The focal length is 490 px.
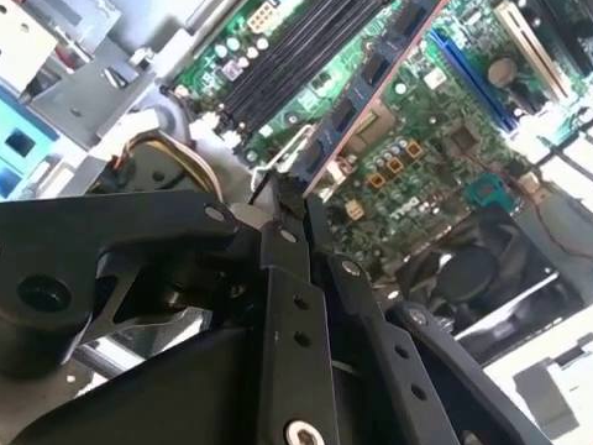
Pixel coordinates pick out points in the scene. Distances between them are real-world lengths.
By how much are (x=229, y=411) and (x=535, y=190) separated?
0.367m

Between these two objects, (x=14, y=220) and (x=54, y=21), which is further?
(x=54, y=21)

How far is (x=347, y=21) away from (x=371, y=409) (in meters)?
0.303

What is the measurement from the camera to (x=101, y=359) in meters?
0.279

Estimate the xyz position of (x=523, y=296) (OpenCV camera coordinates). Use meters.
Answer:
(0.130, 0.042, 0.285)

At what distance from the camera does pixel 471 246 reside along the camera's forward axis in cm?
34.5

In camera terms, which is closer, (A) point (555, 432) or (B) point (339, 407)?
(B) point (339, 407)

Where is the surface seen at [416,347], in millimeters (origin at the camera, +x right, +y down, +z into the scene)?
(26, 27, 105)

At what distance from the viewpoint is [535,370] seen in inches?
16.99

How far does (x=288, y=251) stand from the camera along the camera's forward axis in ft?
0.374

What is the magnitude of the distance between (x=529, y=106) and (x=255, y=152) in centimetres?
20.8

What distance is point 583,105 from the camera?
0.376 m

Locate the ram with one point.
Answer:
[371, 78]

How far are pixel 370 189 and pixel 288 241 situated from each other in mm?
291

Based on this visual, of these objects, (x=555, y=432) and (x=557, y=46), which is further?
(x=555, y=432)

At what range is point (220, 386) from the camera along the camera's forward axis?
2.92 inches

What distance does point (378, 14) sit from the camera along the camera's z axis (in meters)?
0.337

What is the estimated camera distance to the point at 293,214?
0.138 m
